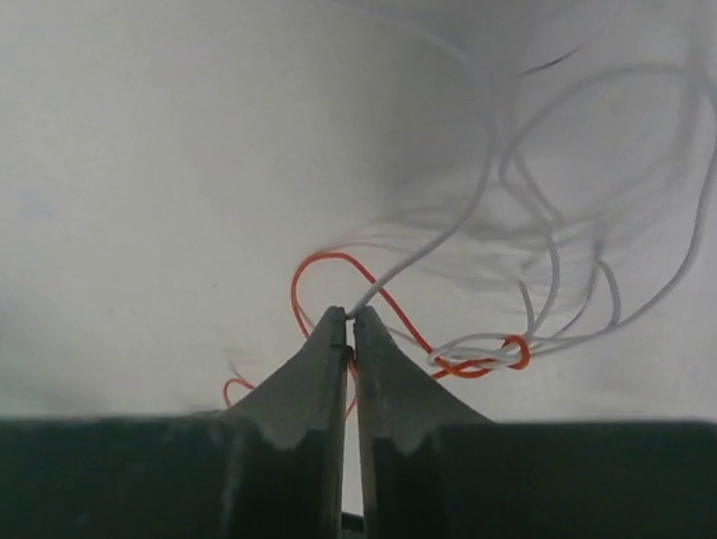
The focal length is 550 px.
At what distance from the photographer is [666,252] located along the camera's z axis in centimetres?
15.1

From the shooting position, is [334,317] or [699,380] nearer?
[334,317]

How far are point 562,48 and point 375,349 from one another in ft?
0.255

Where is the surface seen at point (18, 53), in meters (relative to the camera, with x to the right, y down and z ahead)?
(-0.108, -0.068, 0.168)

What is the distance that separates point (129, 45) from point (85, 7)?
0.014 metres

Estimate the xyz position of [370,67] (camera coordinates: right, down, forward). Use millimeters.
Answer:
(3, -51, 136)

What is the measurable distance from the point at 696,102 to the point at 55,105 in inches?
7.43

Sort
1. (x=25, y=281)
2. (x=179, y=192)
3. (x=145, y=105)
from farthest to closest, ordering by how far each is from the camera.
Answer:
(x=25, y=281) > (x=179, y=192) > (x=145, y=105)

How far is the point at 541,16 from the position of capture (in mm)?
115

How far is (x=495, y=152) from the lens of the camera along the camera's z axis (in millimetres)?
143

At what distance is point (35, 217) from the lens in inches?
9.28

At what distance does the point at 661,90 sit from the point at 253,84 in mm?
102

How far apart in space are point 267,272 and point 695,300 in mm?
146

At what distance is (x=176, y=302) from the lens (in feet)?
0.830

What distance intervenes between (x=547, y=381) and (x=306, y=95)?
14.2cm

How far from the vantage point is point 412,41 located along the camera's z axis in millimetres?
128

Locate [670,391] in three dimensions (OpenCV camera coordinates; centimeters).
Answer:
(11.1, 4.3, 19.4)

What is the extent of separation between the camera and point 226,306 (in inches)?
9.52

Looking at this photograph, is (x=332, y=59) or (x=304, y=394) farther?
(x=332, y=59)

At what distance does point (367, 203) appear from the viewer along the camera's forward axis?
170mm

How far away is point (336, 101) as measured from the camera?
146mm

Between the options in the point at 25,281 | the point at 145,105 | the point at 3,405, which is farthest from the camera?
the point at 3,405

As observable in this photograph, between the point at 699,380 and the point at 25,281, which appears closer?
the point at 699,380
